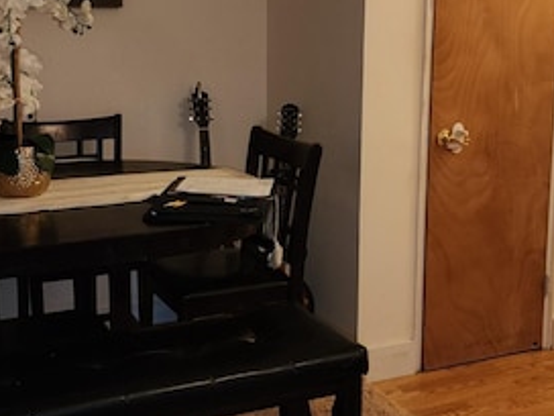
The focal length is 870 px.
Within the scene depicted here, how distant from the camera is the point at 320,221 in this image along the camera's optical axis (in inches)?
137

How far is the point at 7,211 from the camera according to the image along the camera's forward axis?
2.34 meters

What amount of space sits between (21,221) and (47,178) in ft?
0.87

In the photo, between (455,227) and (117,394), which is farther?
(455,227)

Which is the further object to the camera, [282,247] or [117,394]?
[282,247]

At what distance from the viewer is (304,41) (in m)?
3.46

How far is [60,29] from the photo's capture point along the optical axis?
3.37m

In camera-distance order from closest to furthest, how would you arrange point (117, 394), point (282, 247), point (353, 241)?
point (117, 394) < point (282, 247) < point (353, 241)

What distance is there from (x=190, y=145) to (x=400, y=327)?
3.79 feet

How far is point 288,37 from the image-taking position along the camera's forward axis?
11.8 ft

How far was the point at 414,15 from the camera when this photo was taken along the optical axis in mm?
3125

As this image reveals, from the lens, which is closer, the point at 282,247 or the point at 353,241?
the point at 282,247

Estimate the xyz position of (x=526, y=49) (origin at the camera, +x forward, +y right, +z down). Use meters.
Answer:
(3.32, 0.95, -0.60)

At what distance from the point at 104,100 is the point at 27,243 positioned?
1546mm

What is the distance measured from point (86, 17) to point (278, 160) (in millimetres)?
784

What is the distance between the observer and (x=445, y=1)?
3.15 m

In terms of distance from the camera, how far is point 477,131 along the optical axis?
131 inches

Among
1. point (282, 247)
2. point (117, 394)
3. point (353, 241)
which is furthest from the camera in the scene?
point (353, 241)

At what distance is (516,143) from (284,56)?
1.01m

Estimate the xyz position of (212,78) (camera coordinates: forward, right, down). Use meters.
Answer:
(3.69, -0.27, -0.55)

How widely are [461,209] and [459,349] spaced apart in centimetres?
57

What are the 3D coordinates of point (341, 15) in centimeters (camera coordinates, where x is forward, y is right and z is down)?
(320, 24, -71)

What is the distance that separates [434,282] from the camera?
3399mm
